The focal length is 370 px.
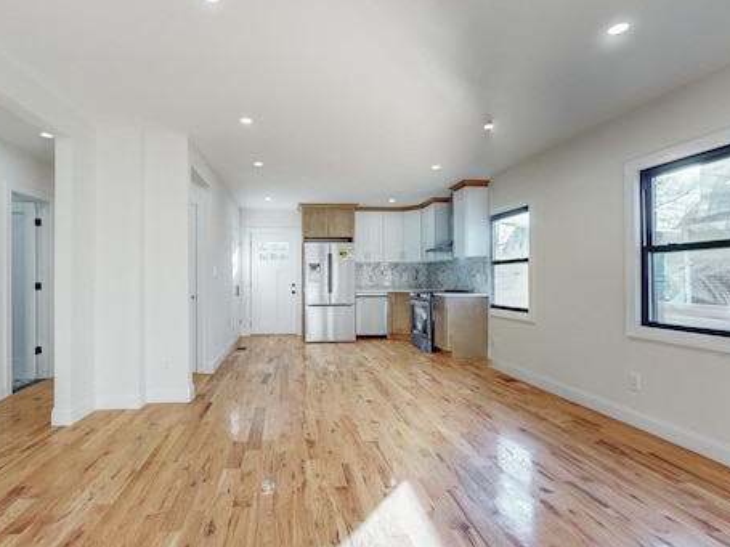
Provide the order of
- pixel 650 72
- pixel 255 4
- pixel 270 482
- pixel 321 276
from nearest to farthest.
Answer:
pixel 255 4 < pixel 270 482 < pixel 650 72 < pixel 321 276

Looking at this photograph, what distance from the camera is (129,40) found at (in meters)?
1.88

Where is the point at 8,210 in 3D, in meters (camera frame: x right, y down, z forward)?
(-3.41, -0.60, 3.10)

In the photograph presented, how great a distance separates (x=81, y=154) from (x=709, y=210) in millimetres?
4637

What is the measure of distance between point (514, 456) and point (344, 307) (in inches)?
171

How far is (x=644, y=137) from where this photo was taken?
3150 mm

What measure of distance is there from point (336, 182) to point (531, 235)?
8.14 ft

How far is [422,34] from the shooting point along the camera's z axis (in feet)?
6.76

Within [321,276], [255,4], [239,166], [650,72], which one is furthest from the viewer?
[321,276]

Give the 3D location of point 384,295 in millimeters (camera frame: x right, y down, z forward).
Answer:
(286, 418, 7073)

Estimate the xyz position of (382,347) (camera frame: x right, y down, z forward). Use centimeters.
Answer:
(23, 122, 625)

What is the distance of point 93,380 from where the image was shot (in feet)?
9.61

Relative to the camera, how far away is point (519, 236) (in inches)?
188

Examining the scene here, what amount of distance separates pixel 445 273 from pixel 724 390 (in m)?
4.46

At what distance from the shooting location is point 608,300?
3.45m

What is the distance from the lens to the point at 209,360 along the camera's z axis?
425 centimetres

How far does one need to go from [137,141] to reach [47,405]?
249 centimetres

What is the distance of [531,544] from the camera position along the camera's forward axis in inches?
67.2

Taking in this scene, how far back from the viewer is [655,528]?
1.89 meters

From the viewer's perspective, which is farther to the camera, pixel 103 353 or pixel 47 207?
pixel 47 207

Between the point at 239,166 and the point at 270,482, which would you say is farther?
the point at 239,166

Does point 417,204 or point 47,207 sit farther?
point 417,204

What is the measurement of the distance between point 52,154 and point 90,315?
74.9 inches
